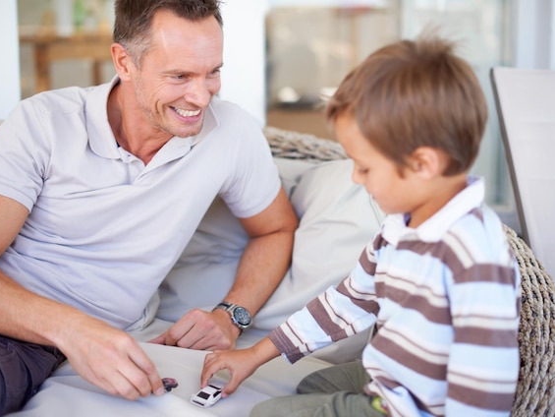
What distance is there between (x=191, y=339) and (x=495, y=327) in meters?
0.86

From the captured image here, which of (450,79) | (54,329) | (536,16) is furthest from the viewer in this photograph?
(536,16)

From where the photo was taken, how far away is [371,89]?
1157 millimetres

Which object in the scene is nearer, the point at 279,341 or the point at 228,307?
the point at 279,341

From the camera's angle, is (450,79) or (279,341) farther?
(279,341)

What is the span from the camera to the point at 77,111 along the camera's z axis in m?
1.85

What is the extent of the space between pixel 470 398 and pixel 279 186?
1037mm

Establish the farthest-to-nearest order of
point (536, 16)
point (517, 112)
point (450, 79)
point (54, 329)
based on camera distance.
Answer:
point (536, 16) → point (517, 112) → point (54, 329) → point (450, 79)

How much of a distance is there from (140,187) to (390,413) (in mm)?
892

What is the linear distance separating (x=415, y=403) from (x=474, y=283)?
0.23 m

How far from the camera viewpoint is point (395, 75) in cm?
115

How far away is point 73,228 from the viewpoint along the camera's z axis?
1.82 meters

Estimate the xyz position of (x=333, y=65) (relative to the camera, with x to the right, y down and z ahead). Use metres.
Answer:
(0.60, -1.53, 7.82)

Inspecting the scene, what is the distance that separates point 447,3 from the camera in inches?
158

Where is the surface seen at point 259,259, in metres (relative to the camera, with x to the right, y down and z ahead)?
(-0.05, 0.14, 2.00)

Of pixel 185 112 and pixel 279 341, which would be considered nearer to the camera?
pixel 279 341

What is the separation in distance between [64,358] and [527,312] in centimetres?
105

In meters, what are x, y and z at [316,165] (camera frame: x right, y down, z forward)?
(0.12, -0.13, 2.18)

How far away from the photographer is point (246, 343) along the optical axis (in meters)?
1.90

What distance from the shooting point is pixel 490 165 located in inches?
144

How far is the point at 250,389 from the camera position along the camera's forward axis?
1.53m

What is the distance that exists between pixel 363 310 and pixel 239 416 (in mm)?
319

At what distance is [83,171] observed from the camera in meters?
1.81
